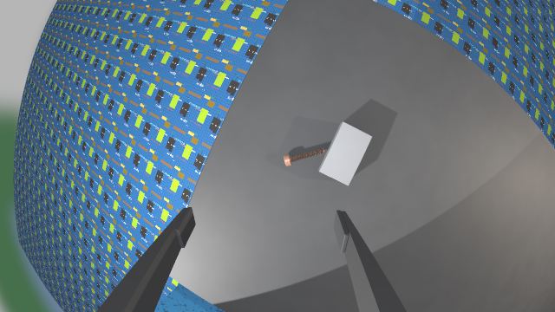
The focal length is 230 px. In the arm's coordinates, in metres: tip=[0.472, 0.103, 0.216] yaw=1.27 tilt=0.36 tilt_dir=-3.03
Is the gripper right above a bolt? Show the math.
Bolt: pixel (301, 156)
Going straight down, the gripper lands at: (294, 175)
Gap right in the image ≈ 0.010 m
Gap up in the image ≈ 0.026 m
Image right, in the arm's axes = (cos(yaw), sin(yaw)) = (cos(1.27), sin(1.27)) = (0.296, 0.955)
Image up, in the arm's axes = (-sin(yaw), cos(yaw)) = (-0.955, 0.296)
Move = gap right · image right + gap up · image up = 0.010 · (0.296, 0.955) + 0.026 · (-0.955, 0.296) = (-0.022, 0.017) m
Goal = tip + move = (0.472, 0.103) + (-0.022, 0.017) = (0.450, 0.120) m
Length of the move = √((-0.022)² + 0.017²) = 0.028 m
Lined up (within 0.02 m)? 0.028 ≥ 0.02, so no
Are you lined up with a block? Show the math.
Block: pixel (345, 153)
Going straight down, the gripper lands at: (294, 175)
Gap right in the image ≈ 0.065 m
Gap up in the image ≈ 0.031 m
Image right, in the arm's axes = (cos(yaw), sin(yaw)) = (cos(1.27), sin(1.27)) = (0.296, 0.955)
Image up, in the arm's axes = (-sin(yaw), cos(yaw)) = (-0.955, 0.296)
Move = gap right · image right + gap up · image up = 0.065 · (0.296, 0.955) + 0.031 · (-0.955, 0.296) = (-0.010, 0.071) m
Goal = tip + move = (0.472, 0.103) + (-0.010, 0.071) = (0.462, 0.174) m
Length of the move = √((-0.010)² + 0.071²) = 0.072 m
Lined up (within 0.02 m)? 0.072 ≥ 0.02, so no
